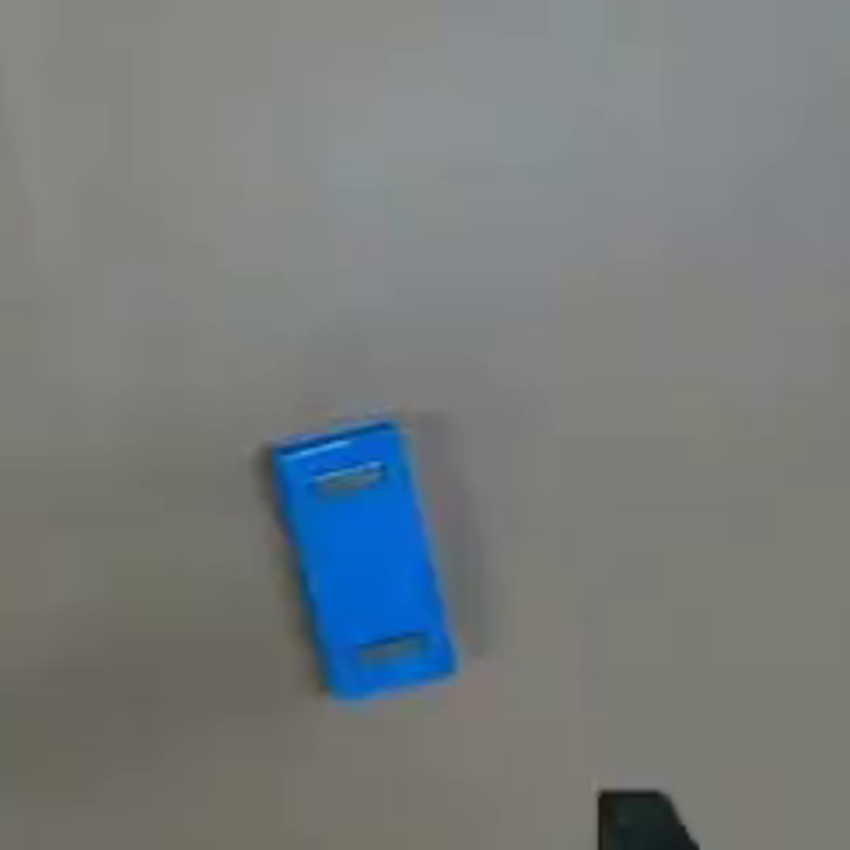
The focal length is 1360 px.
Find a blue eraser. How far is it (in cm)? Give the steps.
Location: (344, 480)
Edge pixels: (333, 433), (393, 688)
Apparent span = sqrt((393 - 333)**2 + (688 - 433)**2) = 262 px
True span ~ 10.8 cm
Distance = focal length * true span / apparent span = 1360 * 10.8 / 262 = 56.1 cm
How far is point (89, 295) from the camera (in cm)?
58.6
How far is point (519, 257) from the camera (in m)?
0.581
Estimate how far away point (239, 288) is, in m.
0.584
